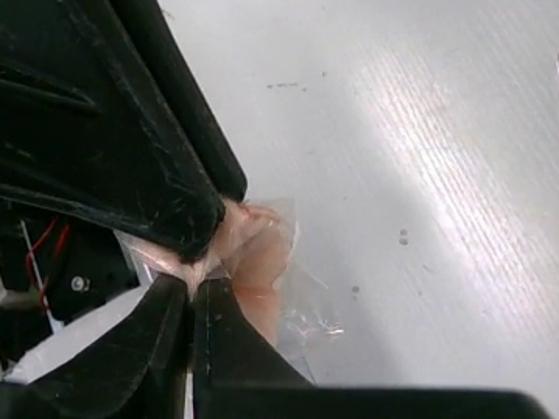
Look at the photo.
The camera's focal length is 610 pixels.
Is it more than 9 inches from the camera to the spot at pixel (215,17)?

yes

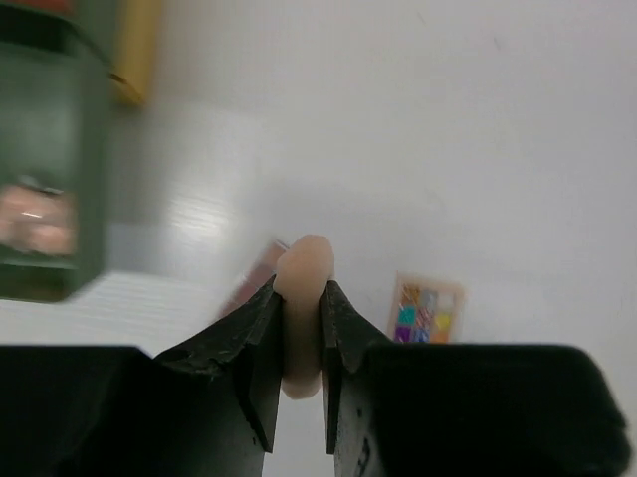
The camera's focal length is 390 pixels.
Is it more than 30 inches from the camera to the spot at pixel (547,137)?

no

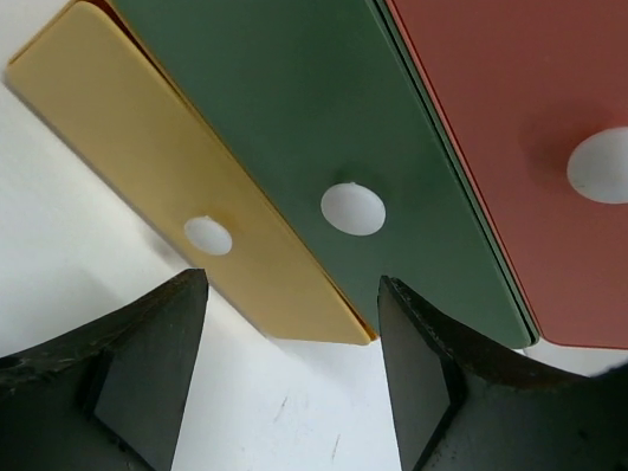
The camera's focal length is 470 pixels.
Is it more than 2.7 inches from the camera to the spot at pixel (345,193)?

yes

